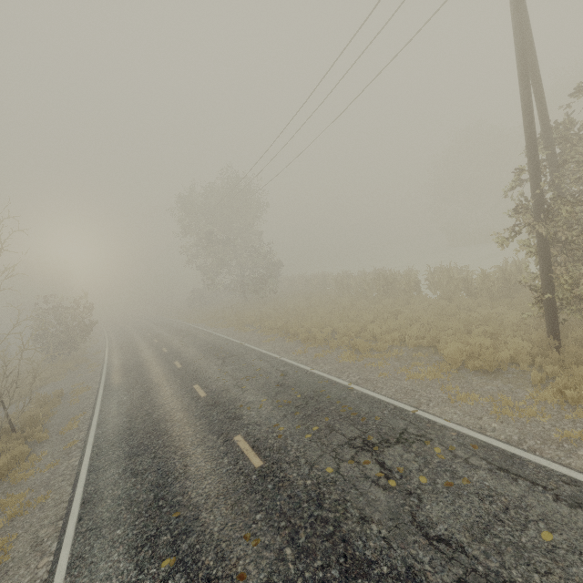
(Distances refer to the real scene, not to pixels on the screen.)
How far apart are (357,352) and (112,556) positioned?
912 cm

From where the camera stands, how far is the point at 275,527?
15.4 ft

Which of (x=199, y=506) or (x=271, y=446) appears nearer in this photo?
(x=199, y=506)

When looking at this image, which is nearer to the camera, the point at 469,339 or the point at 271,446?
the point at 271,446

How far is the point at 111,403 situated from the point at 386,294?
16.5 meters

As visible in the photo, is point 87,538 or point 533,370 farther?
point 533,370

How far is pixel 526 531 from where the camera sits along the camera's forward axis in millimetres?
3816

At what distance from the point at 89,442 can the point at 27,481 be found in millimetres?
1600

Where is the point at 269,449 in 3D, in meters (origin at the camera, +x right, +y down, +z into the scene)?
(-0.51, 3.62, 6.68)

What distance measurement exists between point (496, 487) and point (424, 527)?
1393 mm

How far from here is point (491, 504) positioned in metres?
4.28

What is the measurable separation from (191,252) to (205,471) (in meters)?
29.7

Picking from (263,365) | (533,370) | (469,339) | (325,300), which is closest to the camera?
(533,370)

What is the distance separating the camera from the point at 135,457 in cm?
780

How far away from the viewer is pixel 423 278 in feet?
91.7

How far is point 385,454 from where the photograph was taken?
5.73 meters

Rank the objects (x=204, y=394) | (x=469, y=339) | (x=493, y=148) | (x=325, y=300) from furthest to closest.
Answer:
(x=493, y=148)
(x=325, y=300)
(x=204, y=394)
(x=469, y=339)

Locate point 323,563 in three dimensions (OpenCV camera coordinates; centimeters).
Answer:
(44, 372, 399)

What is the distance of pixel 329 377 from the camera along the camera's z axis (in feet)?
32.3

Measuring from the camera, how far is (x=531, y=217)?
852 cm

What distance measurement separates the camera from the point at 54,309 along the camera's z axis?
82.0 ft

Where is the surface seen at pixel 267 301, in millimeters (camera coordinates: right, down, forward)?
(-2697, 1068, 32562)
